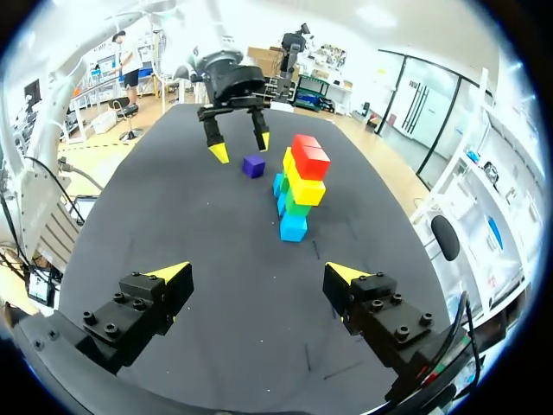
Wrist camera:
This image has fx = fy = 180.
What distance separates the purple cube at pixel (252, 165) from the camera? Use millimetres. 323 millimetres.
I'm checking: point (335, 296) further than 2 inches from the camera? Yes.
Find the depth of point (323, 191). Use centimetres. 21.2 centimetres.
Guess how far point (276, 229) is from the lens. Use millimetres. 267 millimetres.
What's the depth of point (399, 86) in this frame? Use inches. 106.3 inches.
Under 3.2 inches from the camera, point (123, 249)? No.
